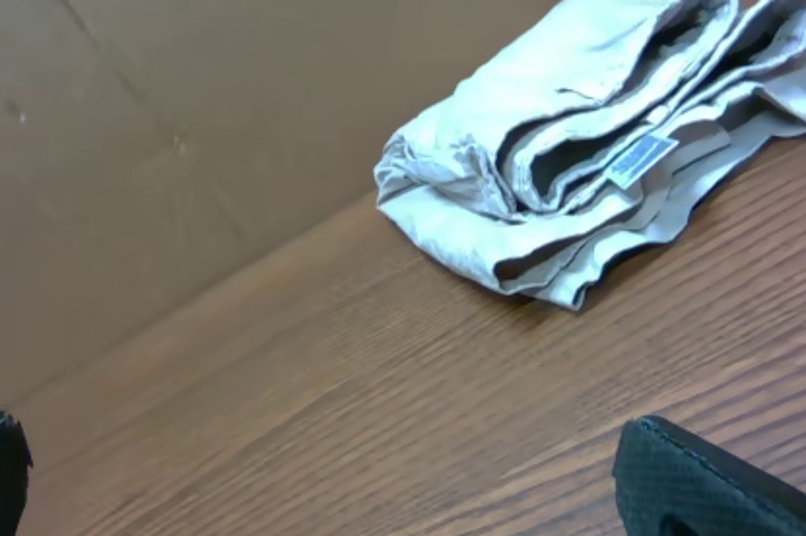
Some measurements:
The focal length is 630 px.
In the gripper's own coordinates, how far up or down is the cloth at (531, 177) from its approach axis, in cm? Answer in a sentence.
Move 6.2 cm down.
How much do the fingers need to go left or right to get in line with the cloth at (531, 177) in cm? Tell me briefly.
Probably 12.2 cm right.
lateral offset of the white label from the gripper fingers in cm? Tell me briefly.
Approximately 18.4 cm right.
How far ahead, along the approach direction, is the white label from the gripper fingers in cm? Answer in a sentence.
I'd say 26.6 cm.
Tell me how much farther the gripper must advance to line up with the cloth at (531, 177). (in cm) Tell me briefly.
Still 27.6 cm.
